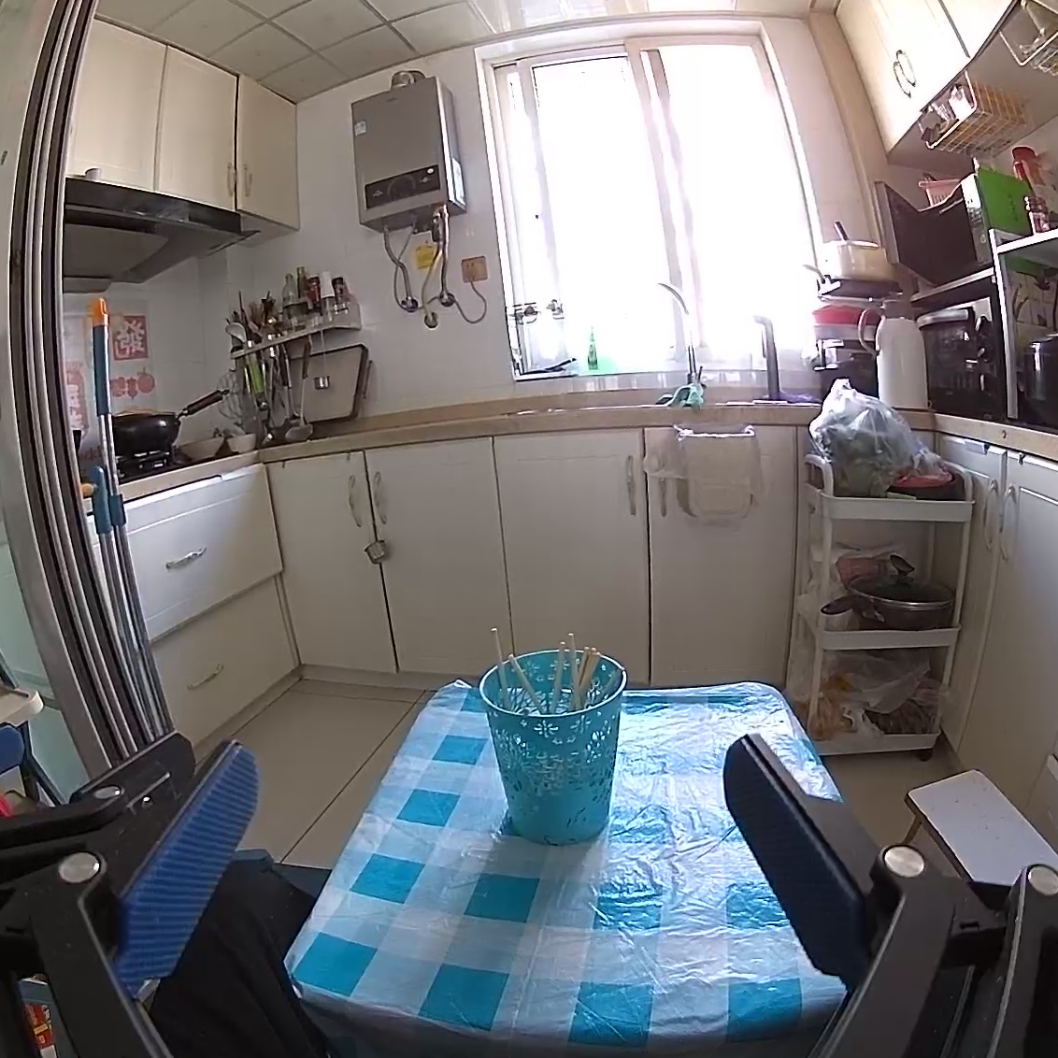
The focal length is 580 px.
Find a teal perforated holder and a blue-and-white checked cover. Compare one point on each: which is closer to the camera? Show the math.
Teal perforated holder: pixel (555, 747), depth ≈ 46.7 cm
Blue-and-white checked cover: pixel (567, 932), depth ≈ 40.6 cm
Compare the depths: 40.6 < 46.7
Closer: blue-and-white checked cover
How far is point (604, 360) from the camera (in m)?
1.792
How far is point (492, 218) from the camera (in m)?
1.683
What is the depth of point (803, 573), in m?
1.201
